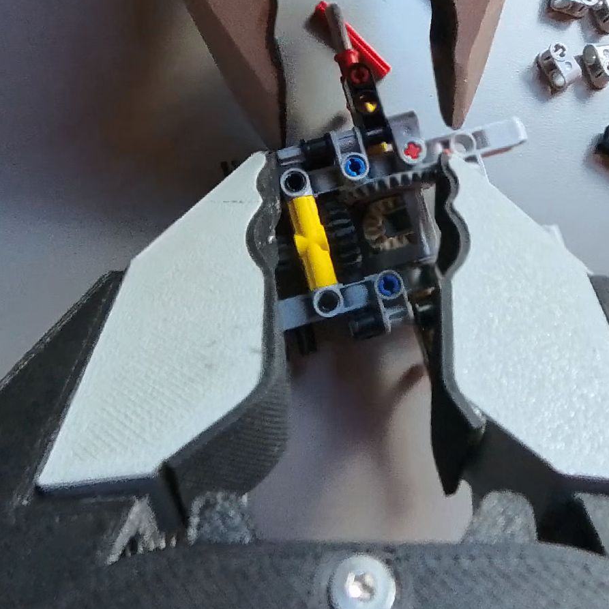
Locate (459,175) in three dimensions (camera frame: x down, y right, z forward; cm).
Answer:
(-3.0, 3.5, 11.5)

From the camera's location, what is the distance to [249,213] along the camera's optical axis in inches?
4.23

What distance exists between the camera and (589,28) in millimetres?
177

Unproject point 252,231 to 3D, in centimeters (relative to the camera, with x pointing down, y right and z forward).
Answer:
(-1.5, -0.9, 10.5)

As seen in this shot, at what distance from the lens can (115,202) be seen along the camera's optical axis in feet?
0.514

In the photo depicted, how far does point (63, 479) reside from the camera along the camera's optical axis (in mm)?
70

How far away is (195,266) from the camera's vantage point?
0.097 meters

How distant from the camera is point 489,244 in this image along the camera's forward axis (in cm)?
9.7

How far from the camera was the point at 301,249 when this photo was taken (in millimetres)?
141

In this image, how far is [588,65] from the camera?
175 mm

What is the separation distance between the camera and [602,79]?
0.564 feet
